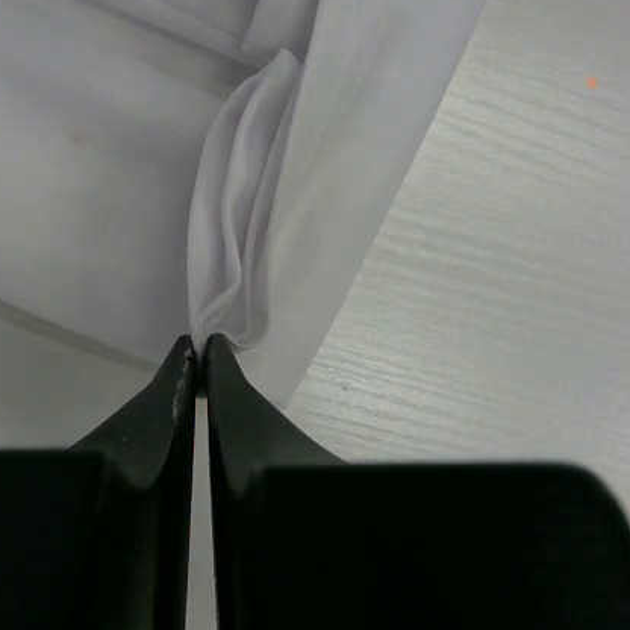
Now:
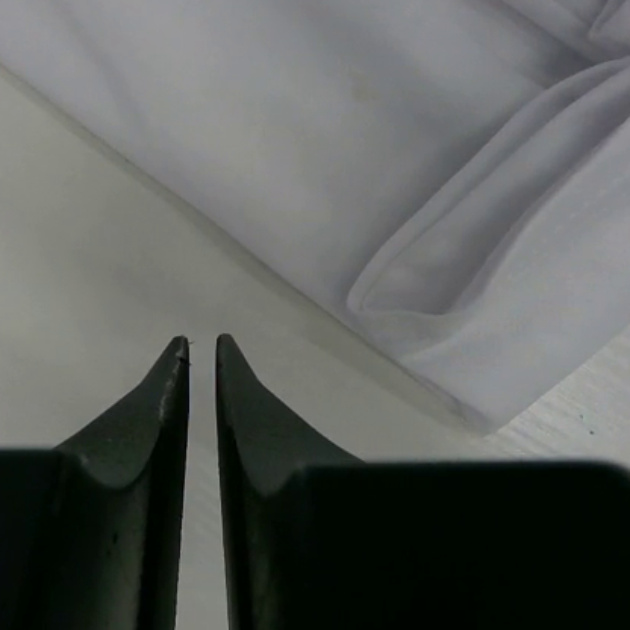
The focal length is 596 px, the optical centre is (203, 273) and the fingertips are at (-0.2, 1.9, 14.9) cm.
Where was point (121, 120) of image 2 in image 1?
out of view
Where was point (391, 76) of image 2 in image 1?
[97, 116]
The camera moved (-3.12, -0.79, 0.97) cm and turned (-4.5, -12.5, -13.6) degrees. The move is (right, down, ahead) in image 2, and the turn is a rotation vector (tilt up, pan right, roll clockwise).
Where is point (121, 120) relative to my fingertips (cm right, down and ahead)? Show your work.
Match in image 1: out of view, so can't triangulate
Depth ≈ 17.8 cm
Right of the camera = (x - centre x) * depth / focal length = (121 - 203) * 17.8 / 596 = -2.4 cm
Down from the camera = (y - centre y) * depth / focal length = (120 - 273) * 17.8 / 596 = -4.6 cm
From the fingertips = (right, down, depth) - fingertips = (-2.4, -4.6, 17.8) - (-0.2, 1.9, 14.9) = (-2.2, -6.5, 2.9) cm
If I closed now, would that point be between the fingertips? no
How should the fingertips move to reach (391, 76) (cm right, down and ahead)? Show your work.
Match in image 1: (97, 116)
Lens distortion: small
Without the rotation = (97, 116) rotated by (4.5, 12.5, 13.6) degrees = (272, 61)
Parallax in x = 272 - 391 = -119 px
Pixels from centre = 272 - 203 = 69 px
Depth = (focal length * move right - pixels from centre * move ahead) / parallax = (596 * (-3.12) - 69 * 0.97) / (-119) = (-1859.52 - 66.93) / (-119) = -1926.45 / (-119) = 16.2 cm
Right of the camera = (x - centre x) * depth / focal length = (391 - 203) * 16.2 / 596 = 5.1 cm
Down from the camera = (y - centre y) * depth / focal length = (76 - 273) * 16.2 / 596 = -5.4 cm
From the fingertips = (right, down, depth) - fingertips = (5.1, -5.4, 16.2) - (-0.2, 1.9, 14.9) = (5.3, -7.3, 1.3) cm
If I closed now, would that point be between the fingertips? no
